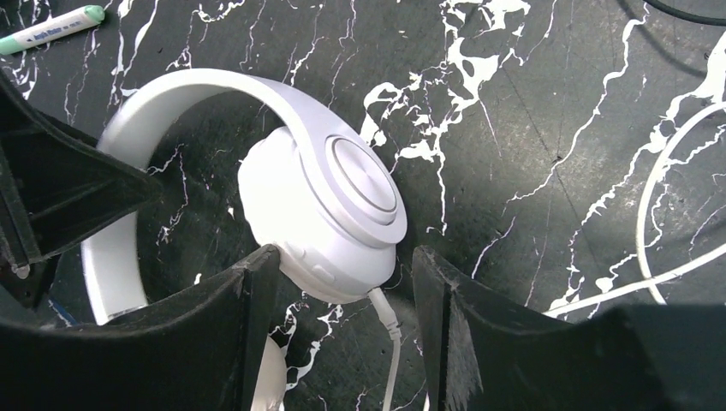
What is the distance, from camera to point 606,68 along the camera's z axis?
173 millimetres

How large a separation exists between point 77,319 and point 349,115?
29.4 cm

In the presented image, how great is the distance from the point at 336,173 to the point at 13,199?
0.139 m

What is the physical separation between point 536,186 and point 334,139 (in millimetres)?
103

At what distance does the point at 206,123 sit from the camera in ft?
0.831

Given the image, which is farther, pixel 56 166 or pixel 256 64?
pixel 256 64

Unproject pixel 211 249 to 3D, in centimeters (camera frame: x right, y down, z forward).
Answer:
(-10.5, 2.8, 25.6)

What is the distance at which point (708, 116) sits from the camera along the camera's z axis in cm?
16.1

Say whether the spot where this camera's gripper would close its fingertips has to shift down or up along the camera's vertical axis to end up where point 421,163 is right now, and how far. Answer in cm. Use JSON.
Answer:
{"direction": "up", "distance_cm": 4.3}

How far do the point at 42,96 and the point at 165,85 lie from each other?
20.0cm

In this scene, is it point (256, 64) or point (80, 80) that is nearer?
point (256, 64)

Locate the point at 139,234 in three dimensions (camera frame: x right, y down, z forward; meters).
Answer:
(-0.169, 0.019, 0.279)

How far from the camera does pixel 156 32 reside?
26.5cm

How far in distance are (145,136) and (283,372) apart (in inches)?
6.73

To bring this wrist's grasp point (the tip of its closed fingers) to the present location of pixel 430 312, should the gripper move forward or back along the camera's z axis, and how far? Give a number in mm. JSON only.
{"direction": "back", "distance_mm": 36}

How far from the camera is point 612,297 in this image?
176mm

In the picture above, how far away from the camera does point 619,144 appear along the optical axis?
0.172m

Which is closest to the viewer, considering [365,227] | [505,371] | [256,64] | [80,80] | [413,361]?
[505,371]

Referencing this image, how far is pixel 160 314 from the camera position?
0.078 meters

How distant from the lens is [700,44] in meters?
0.161

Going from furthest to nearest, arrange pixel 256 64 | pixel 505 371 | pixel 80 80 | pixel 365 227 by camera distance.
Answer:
pixel 80 80
pixel 256 64
pixel 365 227
pixel 505 371

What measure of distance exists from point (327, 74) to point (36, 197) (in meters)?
0.161

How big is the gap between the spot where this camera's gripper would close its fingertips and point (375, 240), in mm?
18

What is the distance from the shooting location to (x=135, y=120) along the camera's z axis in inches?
8.49

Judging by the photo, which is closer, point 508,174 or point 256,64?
point 508,174

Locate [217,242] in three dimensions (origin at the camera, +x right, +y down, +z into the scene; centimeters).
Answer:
(-10.1, 2.3, 25.4)

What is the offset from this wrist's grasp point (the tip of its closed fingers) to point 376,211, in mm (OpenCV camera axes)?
(13, -17, 18)
